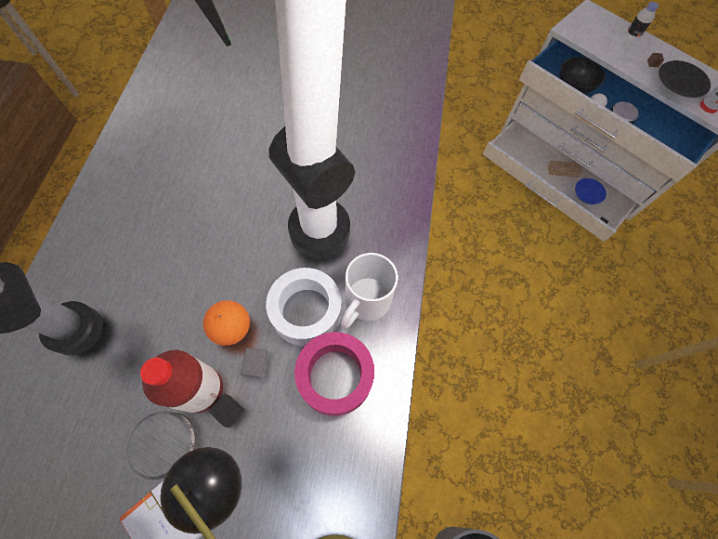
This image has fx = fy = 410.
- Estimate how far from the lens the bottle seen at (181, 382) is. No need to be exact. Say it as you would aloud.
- forty-nine centimetres
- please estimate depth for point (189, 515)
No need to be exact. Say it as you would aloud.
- thirty-one centimetres
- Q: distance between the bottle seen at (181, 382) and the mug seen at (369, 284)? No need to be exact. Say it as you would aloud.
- thirty-two centimetres
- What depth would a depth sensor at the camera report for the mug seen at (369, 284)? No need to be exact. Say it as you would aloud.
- sixty-eight centimetres
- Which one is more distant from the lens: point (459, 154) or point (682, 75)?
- point (459, 154)
